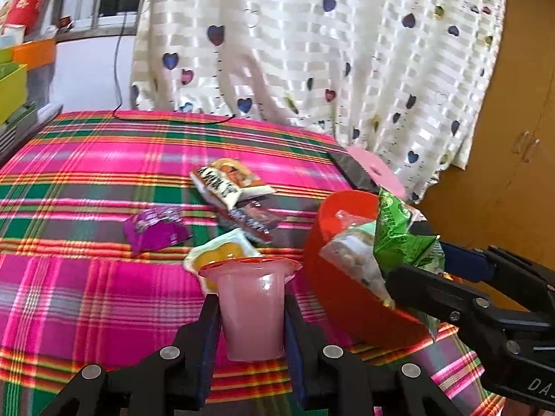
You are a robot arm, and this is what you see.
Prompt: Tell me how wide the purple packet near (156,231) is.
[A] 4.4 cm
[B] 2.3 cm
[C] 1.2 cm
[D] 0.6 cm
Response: [A] 4.4 cm

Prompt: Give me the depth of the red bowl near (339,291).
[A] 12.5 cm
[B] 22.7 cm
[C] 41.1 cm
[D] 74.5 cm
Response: [B] 22.7 cm

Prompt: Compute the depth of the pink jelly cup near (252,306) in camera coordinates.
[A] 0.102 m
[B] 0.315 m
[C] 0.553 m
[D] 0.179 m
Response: [A] 0.102 m

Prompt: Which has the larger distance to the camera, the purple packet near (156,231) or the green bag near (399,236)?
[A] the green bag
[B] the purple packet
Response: [B] the purple packet

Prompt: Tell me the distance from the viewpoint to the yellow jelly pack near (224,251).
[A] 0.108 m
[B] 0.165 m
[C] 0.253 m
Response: [C] 0.253 m

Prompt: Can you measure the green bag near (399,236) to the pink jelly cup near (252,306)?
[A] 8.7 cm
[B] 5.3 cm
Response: [A] 8.7 cm

